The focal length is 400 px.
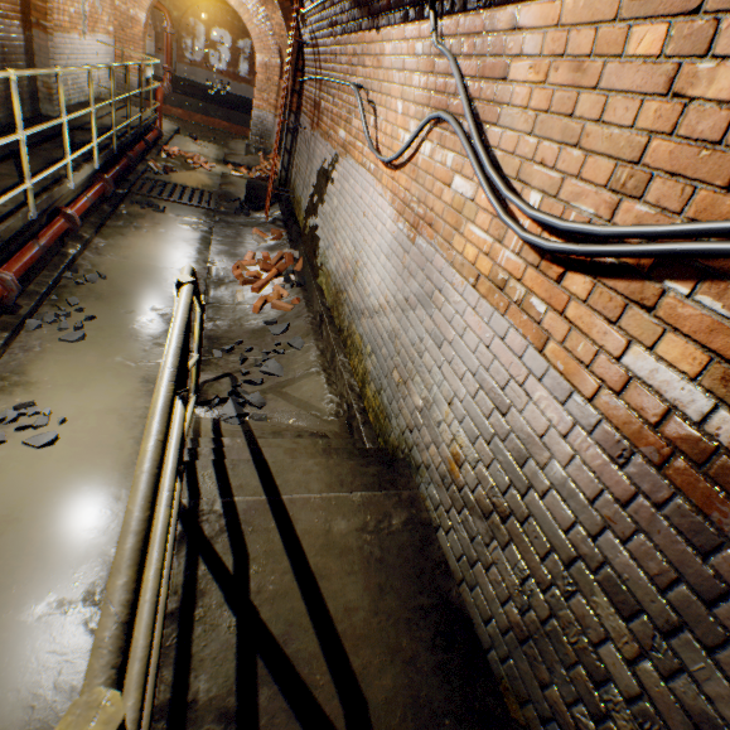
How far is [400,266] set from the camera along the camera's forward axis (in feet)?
10.2

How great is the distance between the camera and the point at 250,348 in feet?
15.5

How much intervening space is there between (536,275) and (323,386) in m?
2.74

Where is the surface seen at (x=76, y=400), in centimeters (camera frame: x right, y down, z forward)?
(-260, 32, 374)

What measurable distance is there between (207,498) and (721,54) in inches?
102

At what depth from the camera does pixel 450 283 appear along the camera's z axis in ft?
7.89

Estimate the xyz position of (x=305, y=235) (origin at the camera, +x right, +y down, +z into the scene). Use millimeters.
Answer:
(-973, -2150, 6687)

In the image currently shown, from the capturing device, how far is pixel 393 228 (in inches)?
129

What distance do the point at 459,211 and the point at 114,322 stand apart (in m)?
4.29

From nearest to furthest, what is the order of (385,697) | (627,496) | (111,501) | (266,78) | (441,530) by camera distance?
(627,496) < (385,697) < (441,530) < (111,501) < (266,78)

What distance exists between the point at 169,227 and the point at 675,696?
28.1 ft

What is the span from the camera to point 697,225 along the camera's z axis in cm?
104

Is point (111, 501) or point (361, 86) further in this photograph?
point (361, 86)

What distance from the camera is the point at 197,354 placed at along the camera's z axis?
3.57 meters

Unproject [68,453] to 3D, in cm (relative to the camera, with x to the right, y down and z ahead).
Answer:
(-235, 70, 329)

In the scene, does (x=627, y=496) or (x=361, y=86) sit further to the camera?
(x=361, y=86)

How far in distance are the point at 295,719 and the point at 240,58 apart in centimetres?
3070

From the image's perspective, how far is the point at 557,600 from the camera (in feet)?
5.02

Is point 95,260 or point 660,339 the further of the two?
point 95,260

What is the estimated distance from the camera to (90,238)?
616 cm

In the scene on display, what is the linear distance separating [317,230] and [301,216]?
5.71 ft

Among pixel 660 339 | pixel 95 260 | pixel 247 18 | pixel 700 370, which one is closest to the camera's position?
pixel 700 370

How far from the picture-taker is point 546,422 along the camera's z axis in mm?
1635
